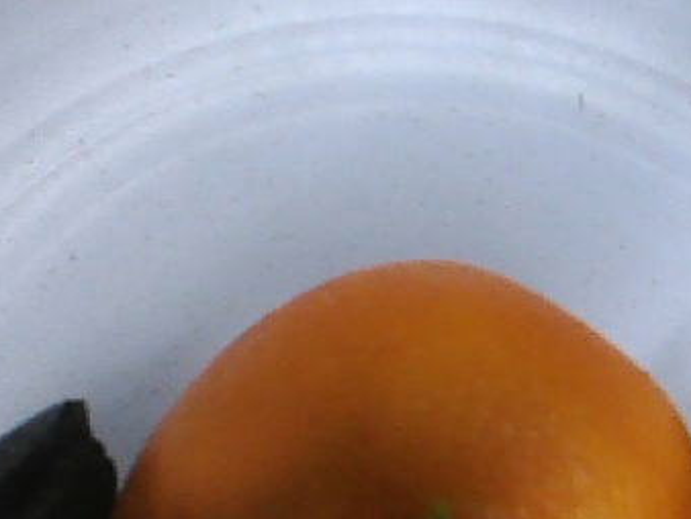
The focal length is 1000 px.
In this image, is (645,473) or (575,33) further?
(575,33)

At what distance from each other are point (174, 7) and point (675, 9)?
0.085 metres

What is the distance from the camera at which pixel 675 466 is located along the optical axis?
0.100 meters

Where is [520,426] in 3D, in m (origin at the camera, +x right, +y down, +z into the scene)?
(0.017, 0.016, 0.096)

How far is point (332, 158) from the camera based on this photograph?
177 mm

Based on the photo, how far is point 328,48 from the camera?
17.8 cm

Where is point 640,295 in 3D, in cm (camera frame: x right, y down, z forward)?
(5.1, 0.6, 17.0)

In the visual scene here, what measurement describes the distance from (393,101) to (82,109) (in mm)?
52

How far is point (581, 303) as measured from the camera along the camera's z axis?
0.555 ft

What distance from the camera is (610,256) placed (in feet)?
0.564

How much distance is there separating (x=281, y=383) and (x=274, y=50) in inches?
3.52

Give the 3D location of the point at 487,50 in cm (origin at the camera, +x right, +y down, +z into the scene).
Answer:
(2.6, -3.8, 17.9)

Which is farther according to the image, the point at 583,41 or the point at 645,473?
the point at 583,41

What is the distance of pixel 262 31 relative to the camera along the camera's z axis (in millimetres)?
176

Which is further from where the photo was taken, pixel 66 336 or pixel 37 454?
pixel 66 336

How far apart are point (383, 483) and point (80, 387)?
0.083 metres

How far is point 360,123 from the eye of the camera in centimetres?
17.8

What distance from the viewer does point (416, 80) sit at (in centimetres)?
17.9

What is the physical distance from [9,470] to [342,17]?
109 mm

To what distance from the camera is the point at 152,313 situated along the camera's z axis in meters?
0.168

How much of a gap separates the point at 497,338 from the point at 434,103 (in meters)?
0.085
